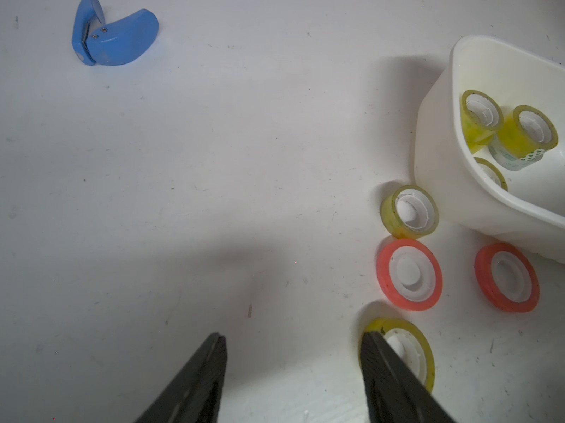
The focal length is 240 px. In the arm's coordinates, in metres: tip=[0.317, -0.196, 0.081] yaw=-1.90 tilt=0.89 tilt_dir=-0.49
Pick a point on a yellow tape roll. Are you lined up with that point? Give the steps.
Yellow tape roll: pixel (406, 339)
Spot straight below the gripper: (274, 330)
Error right in the picture ~ 0.089 m
Error up in the picture ~ -0.006 m
Picture right, in the arm's axes = (cos(yaw), sin(yaw)) = (cos(-1.90), sin(-1.90)) = (-0.323, -0.946)
Picture up, in the arm's axes = (-sin(yaw), cos(yaw)) = (0.946, -0.323)
Move = error right * picture right + error up * picture up = 0.089 * (-0.323, -0.946) + (-0.006) * (0.946, -0.323) = (-0.034, -0.082) m
Goal = tip + move = (0.317, -0.196) + (-0.034, -0.082) = (0.283, -0.278) m
Length of the move = sqrt((-0.034)**2 + (-0.082)**2) = 0.089 m
Lined up (within 0.02 m)? 0.089 >= 0.02, so no
